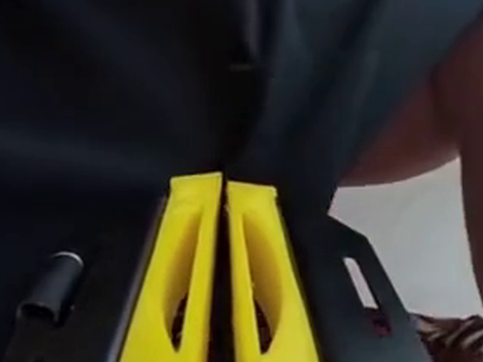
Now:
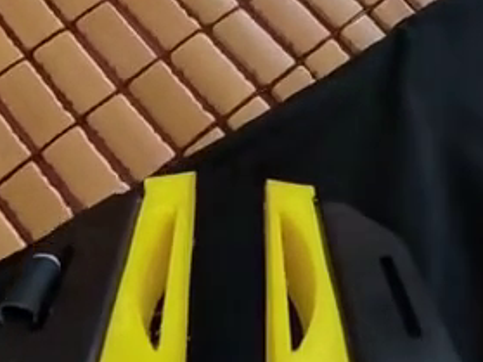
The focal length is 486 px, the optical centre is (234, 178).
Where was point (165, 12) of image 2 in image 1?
out of view
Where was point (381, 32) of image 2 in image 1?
out of view
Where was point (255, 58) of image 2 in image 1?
out of view
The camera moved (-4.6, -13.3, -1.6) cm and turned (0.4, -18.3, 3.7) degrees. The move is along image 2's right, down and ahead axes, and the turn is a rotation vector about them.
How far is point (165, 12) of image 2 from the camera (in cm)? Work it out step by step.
In image 1: out of view, so can't triangulate
Estimated depth ≈ 24.9 cm
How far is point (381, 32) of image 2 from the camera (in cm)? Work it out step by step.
In image 1: out of view, so can't triangulate
Estimated depth ≈ 26.3 cm
